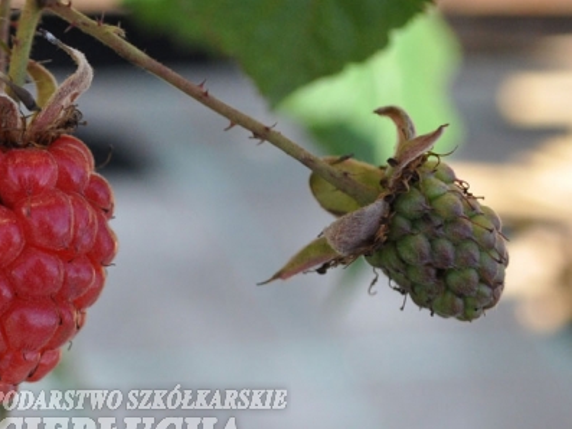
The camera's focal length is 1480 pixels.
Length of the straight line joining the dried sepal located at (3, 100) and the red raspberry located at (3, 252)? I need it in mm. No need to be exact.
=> 19 mm
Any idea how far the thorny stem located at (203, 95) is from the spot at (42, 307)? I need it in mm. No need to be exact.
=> 34 mm
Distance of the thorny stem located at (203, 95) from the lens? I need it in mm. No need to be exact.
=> 180 mm
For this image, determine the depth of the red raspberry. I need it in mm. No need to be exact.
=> 182 mm
